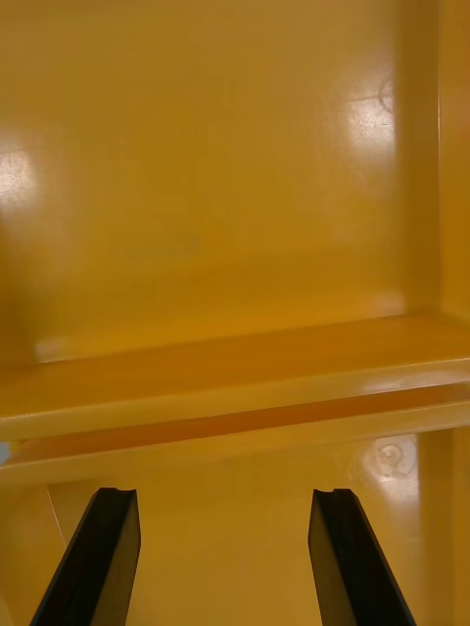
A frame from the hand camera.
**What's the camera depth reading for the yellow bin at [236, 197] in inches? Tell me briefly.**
9.3 inches or so.

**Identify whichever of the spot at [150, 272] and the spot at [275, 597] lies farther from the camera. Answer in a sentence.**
I think the spot at [275, 597].

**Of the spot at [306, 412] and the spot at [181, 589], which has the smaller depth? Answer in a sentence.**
The spot at [306, 412] is nearer.

